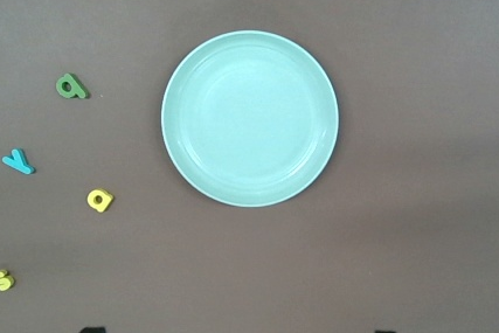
Operator: Hey, how wide's the blue plate located at (249,104)?
a: 7.8 inches
b: 29.9 inches
c: 15.3 inches
d: 58.7 inches
Robot: a
Operator: In this picture, how far from the camera is the blue plate located at (249,104)?
a: 11.8 inches
b: 63.0 inches
c: 20.6 inches
d: 36.0 inches
Robot: c
